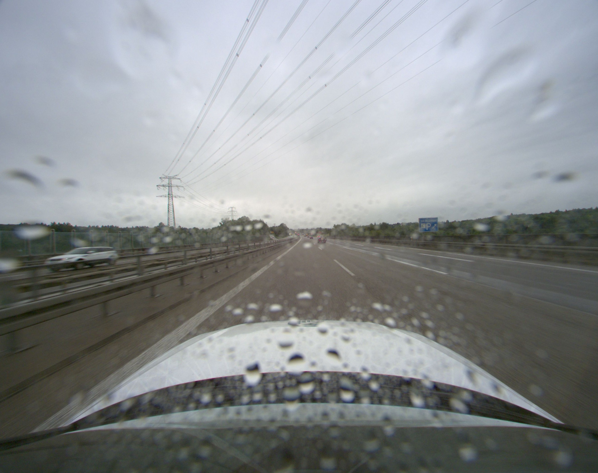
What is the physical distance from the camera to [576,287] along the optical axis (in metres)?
6.23

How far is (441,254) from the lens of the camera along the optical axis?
17.7 metres

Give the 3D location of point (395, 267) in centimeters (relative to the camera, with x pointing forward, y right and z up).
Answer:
(1094, 453, -156)

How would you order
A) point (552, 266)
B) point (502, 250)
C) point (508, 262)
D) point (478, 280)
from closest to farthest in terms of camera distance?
point (478, 280)
point (552, 266)
point (508, 262)
point (502, 250)

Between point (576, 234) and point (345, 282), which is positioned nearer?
point (345, 282)

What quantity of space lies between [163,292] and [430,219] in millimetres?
29631

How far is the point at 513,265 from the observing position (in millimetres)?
10652

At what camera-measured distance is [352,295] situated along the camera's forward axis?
5.88 metres

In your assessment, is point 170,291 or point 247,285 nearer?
point 170,291

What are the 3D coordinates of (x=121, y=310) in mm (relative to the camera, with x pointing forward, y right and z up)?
(4684, -3793, -1558)

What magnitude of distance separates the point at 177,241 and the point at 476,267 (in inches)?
1857

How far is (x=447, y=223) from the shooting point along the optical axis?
27.6 m

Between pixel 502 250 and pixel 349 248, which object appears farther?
pixel 349 248

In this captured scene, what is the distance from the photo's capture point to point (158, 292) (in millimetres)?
5921

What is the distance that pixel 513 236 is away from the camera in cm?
1653

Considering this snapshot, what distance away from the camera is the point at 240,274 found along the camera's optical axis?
31.3 ft

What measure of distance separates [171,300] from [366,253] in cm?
1667

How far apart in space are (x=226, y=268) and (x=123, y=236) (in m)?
29.5

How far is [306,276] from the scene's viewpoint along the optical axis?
8789 millimetres

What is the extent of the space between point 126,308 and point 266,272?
5546 mm

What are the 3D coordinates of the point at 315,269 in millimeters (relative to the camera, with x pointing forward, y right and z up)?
(10647, 567, -1626)

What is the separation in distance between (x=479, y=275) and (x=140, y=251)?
40.6m

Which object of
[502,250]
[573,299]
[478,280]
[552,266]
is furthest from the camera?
[502,250]
